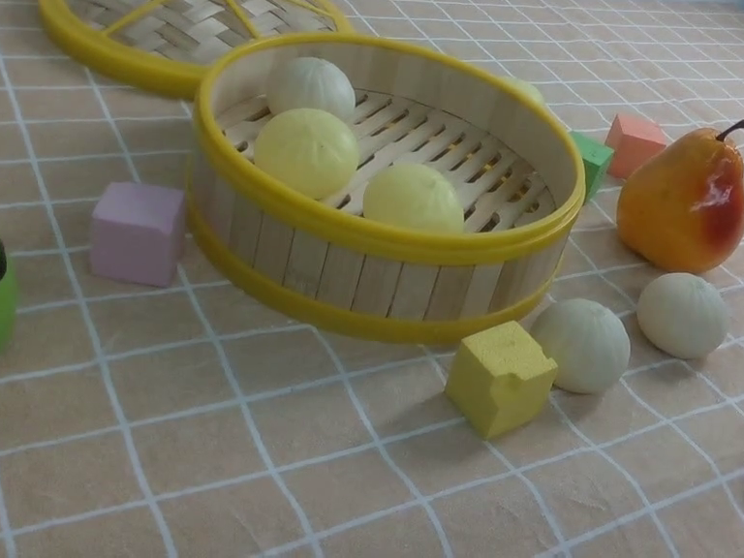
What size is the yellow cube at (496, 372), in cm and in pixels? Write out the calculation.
Actual size ≈ 5.0 cm
Endpoints: (467, 337), (532, 417)
Apparent size = √((532 - 467)² + (417 - 337)²) = 103 px
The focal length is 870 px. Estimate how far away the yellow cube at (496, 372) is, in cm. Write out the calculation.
Distance from the camera = focal length × actual size / apparent size = 870 × 5.0 / 103 = 42.2 cm
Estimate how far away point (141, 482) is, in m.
0.333
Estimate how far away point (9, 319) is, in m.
0.337
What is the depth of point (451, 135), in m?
0.580
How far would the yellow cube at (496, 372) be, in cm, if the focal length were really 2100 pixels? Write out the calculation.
Distance from the camera = focal length × actual size / apparent size = 2100 × 5.0 / 103 = 101.9 cm
